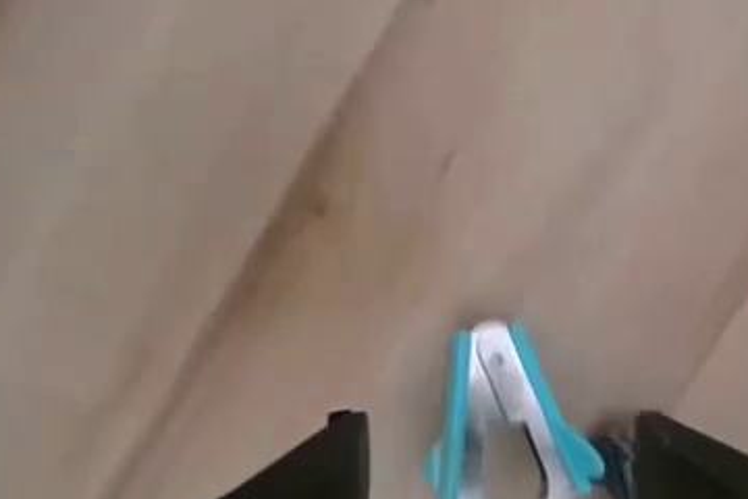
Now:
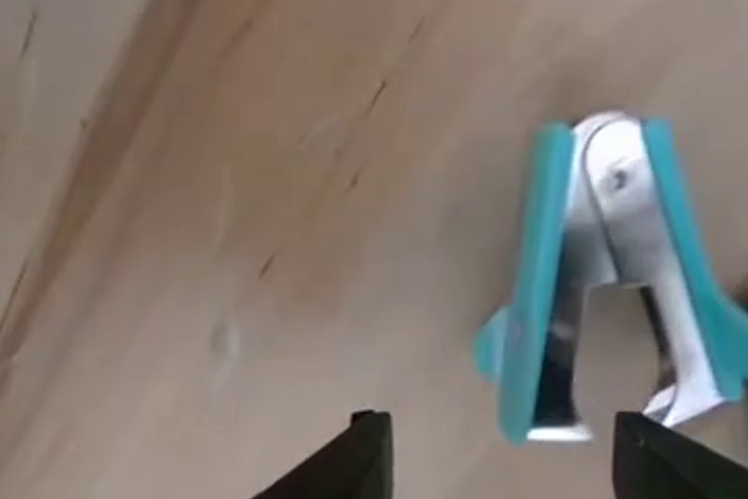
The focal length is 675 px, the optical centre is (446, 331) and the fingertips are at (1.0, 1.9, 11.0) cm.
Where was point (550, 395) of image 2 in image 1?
[466, 490]
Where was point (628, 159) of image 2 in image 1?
[502, 347]
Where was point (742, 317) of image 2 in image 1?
[582, 439]
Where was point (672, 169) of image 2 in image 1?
[529, 352]
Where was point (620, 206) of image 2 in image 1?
[501, 375]
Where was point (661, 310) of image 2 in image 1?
[534, 440]
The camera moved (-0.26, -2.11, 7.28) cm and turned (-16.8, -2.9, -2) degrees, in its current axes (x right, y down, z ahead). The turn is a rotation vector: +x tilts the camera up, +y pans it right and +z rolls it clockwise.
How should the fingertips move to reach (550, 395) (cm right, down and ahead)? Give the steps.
In image 1: (466, 490)
Lens distortion: small
Corrected for the turn = (466, 490) rotated by (16.8, 2.9, 2) degrees = (498, 291)
Disparity in y = 291 − 395 = -104 px
Pixels from centre = 291 − 331 = -40 px
Depth = (focal length × move down − pixels from centre × move ahead) / disparity = (675 × (-2.11) − (-40) × 7.28) / (-104) = (-1424.25 − (-291.2)) / (-104) = -1133.05 / (-104) = 10.9 cm
Right of the camera = (x − centre x) × depth / focal length = (550 − 446) × 10.9 / 675 = 1.7 cm
Down from the camera = (y − centre y) × depth / focal length = (395 − 331) × 10.9 / 675 = 1.0 cm
Offset = (right, down, depth) − fingertips = (1.7, 1.0, 10.9) − (1.0, 1.9, 11.0) = (0.7, -0.9, -0.1) cm
Would closing now pinch that exact spot? yes
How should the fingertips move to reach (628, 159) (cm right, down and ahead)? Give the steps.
In image 1: (502, 347)
Lens distortion: small
Corrected for the turn = (502, 347) rotated by (16.8, 2.9, 2) degrees = (542, 147)
Disparity in x = 542 − 628 = -86 px
Pixels from centre = 542 − 446 = 96 px
Depth = (focal length × move right − pixels from centre × move ahead) / disparity = (675 × (-0.26) − 96 × 7.28) / (-86) = (-175.5 − 698.88) / (-86) = -874.38 / (-86) = 10.2 cm
Right of the camera = (x − centre x) × depth / focal length = (628 − 446) × 10.2 / 675 = 2.8 cm
Down from the camera = (y − centre y) × depth / focal length = (159 − 331) × 10.2 / 675 = -2.6 cm
Offset = (right, down, depth) − fingertips = (2.8, -2.6, 10.2) − (1.0, 1.9, 11.0) = (1.8, -4.5, -0.8) cm
Would closing now pinch that exact spot? no
